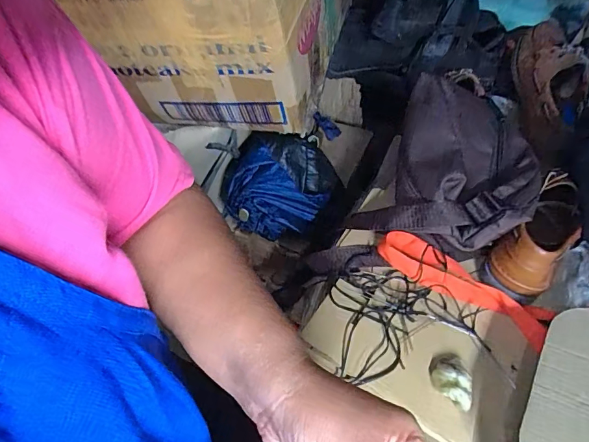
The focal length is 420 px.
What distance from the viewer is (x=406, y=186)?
1.623ft

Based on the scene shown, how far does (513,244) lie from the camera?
0.438 m

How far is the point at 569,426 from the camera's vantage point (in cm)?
32.6

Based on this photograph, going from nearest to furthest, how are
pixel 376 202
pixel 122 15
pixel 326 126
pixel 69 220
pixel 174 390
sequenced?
pixel 69 220, pixel 174 390, pixel 122 15, pixel 376 202, pixel 326 126

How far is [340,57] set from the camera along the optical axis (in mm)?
741

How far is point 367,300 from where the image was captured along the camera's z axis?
17.44 inches

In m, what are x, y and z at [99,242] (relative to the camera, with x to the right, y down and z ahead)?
(-0.100, 0.011, 0.209)

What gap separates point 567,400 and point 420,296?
15.1 centimetres

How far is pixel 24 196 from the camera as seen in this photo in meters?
0.179

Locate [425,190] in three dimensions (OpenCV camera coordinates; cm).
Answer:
(14.6, -3.4, 47.1)

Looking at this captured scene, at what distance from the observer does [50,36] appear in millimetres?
194

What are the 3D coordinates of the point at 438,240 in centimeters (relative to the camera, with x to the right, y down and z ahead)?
(16.2, 2.2, 47.9)

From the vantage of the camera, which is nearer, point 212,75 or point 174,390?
point 174,390

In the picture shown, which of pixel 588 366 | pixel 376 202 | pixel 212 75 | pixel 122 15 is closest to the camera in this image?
pixel 588 366

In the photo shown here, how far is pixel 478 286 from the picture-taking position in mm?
465

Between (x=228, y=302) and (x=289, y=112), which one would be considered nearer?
(x=228, y=302)

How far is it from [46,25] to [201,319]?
0.186m

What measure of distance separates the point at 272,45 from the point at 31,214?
0.304m

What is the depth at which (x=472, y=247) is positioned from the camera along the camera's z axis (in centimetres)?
46.2

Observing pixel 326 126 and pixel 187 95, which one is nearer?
pixel 187 95

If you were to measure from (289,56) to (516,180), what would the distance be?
29.1cm

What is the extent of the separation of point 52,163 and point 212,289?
0.419 feet

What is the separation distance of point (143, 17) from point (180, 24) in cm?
4.0
